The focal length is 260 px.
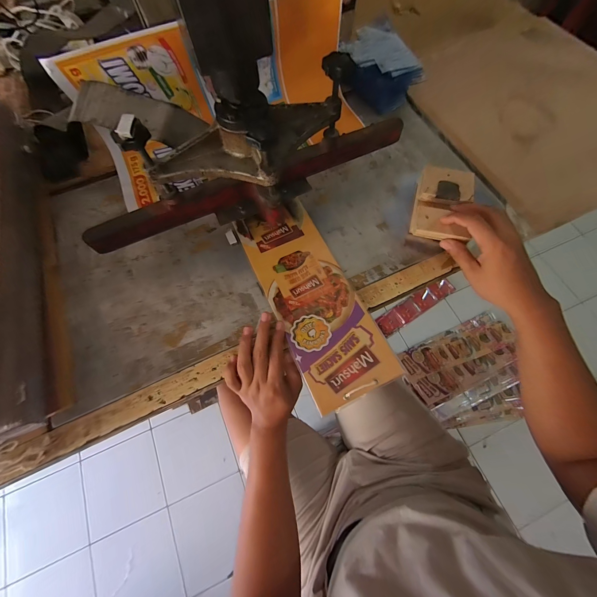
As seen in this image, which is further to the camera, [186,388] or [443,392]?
[443,392]

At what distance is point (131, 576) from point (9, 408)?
47.55 inches

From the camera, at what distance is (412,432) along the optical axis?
0.49m

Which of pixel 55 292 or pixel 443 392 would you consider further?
pixel 443 392

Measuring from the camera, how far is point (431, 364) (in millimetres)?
1206

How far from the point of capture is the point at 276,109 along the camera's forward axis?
313mm

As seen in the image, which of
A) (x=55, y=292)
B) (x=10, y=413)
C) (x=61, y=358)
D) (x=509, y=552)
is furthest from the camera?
(x=55, y=292)

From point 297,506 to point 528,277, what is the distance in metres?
0.53

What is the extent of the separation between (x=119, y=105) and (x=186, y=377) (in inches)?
14.62

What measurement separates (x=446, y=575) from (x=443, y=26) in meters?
1.05

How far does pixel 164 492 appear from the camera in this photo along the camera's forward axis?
3.573 feet

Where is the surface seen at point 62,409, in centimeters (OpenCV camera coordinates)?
(-31.0, 14.6, 34.7)

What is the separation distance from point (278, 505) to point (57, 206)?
2.034ft

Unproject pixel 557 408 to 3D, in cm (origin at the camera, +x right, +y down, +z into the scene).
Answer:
(34.7, 14.8, 35.4)

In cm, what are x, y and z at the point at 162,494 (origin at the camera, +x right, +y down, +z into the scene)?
(-55.6, 80.5, 108.2)

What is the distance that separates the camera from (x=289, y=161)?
0.39m

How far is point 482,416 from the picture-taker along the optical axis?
1.15 m

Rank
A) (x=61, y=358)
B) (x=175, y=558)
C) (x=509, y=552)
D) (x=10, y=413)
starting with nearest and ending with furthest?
(x=509, y=552) < (x=10, y=413) < (x=61, y=358) < (x=175, y=558)

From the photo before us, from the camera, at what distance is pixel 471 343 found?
1.26m

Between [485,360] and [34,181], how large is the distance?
62.87 inches

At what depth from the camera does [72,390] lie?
0.35 m

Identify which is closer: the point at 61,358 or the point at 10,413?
the point at 10,413

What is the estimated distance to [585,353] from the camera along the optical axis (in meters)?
1.37
